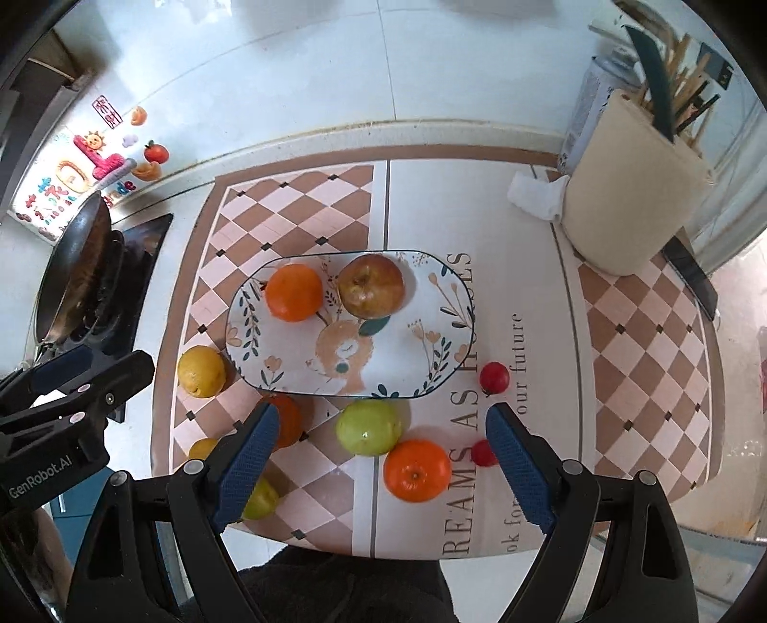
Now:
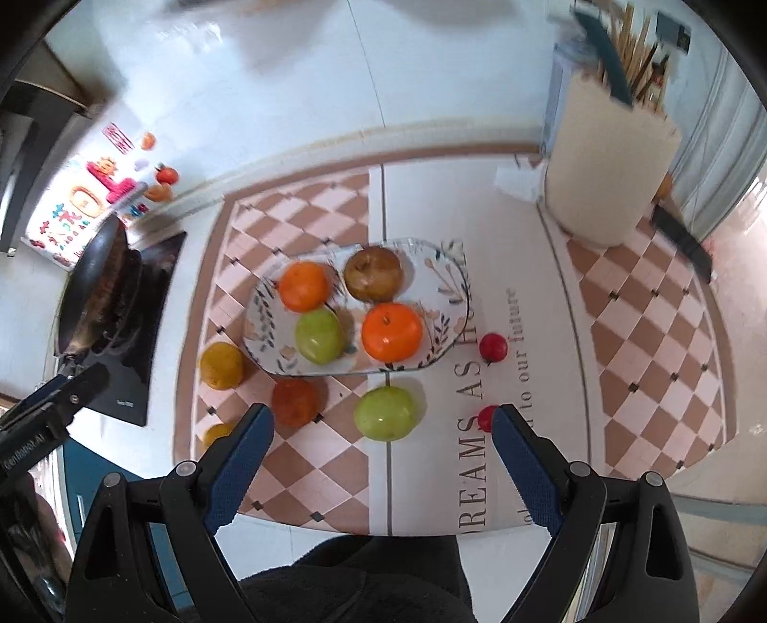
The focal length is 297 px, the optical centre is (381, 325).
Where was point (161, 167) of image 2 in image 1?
[150, 143]
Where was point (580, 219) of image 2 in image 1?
[596, 246]
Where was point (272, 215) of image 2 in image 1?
[264, 204]
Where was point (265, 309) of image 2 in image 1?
[250, 313]
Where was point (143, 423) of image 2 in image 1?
[121, 419]
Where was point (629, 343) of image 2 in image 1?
[629, 380]
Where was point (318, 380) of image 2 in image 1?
[304, 398]
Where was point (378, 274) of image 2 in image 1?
[378, 291]
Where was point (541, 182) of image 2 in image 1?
[560, 200]
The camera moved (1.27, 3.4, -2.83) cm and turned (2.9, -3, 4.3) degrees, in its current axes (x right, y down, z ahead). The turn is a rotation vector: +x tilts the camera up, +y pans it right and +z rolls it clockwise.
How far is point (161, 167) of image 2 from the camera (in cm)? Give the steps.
Same point in image 1: (150, 143)
Lens distortion: too large to triangulate
Estimated depth ≈ 40.3 cm
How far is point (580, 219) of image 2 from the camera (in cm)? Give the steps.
Same point in image 1: (596, 246)
Lens distortion: too large to triangulate
Estimated depth ≈ 30.1 cm
